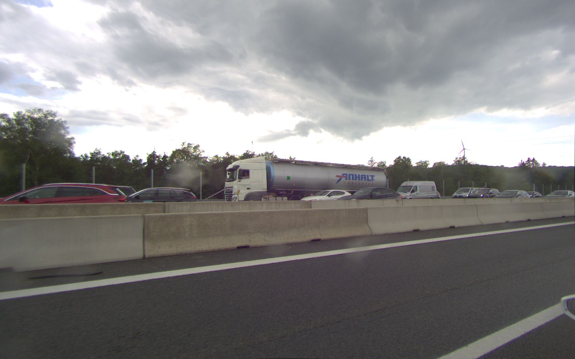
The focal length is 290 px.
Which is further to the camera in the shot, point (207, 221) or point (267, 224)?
point (267, 224)

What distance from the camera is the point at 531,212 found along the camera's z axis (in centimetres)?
1416

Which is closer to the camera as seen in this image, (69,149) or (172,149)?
(69,149)

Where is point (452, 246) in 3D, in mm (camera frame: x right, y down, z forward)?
(3877, 1494, 7003)

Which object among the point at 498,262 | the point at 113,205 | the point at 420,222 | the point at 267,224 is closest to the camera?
the point at 498,262

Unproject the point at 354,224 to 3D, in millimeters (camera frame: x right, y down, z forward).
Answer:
(1882, 1182, 8516)

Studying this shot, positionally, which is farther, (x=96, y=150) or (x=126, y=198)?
(x=96, y=150)

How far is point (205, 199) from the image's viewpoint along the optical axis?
1072cm

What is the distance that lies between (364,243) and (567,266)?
379 cm

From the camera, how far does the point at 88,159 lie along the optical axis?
77.1m

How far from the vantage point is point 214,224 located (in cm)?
645

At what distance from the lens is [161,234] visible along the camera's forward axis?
233 inches

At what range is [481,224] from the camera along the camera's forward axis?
11406 millimetres

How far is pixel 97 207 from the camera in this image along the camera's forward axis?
29.5ft

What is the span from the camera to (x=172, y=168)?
6492cm

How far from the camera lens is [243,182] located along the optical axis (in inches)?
858

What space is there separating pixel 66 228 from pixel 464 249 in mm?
8115

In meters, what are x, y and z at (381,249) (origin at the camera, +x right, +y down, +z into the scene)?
(2.18, 1.55, 7.03)

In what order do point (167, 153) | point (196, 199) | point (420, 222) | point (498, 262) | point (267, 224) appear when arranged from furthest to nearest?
point (167, 153)
point (196, 199)
point (420, 222)
point (267, 224)
point (498, 262)

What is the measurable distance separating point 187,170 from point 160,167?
6.37m

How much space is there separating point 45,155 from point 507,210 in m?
61.1

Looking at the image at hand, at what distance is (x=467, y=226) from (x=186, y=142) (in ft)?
218

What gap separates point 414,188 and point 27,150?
5893 centimetres
